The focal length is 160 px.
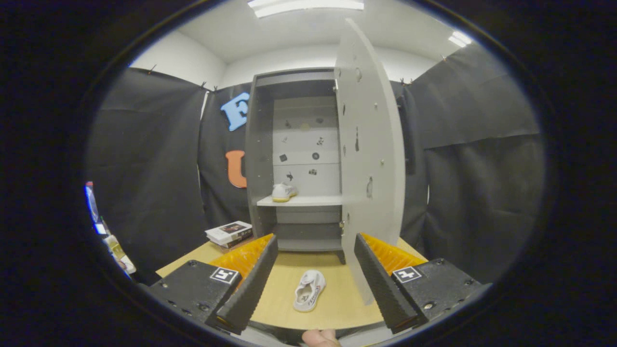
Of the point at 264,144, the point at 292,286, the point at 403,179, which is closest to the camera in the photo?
the point at 403,179

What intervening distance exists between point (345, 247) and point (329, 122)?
694mm

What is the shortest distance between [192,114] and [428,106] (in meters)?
1.77

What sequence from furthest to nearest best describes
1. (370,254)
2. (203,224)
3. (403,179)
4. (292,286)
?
1. (203,224)
2. (292,286)
3. (403,179)
4. (370,254)

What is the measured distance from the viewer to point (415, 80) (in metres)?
0.80

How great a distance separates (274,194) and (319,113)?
1.853ft

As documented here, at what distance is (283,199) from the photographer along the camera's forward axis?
1.852 ft

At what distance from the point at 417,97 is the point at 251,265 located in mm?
1405

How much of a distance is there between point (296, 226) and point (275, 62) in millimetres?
1849

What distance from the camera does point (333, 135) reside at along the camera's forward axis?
2.616ft

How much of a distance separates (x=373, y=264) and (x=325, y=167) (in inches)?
28.43

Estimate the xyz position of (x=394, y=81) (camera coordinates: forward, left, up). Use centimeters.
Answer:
(96.5, -71.5, 95.0)

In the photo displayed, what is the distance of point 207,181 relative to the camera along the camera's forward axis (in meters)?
0.96

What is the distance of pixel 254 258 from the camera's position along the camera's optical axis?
3.89 inches

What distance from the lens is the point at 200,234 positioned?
865mm

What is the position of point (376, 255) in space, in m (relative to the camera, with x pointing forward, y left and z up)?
(0.102, -0.051, -0.074)

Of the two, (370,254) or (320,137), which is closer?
(370,254)

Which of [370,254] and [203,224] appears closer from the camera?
[370,254]

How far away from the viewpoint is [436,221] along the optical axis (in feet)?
2.67

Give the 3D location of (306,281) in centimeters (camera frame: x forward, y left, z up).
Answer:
(43.1, 2.3, -43.7)

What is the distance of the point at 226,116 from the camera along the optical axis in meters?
0.98

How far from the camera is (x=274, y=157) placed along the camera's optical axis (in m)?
0.81

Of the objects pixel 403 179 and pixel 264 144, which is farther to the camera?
pixel 264 144
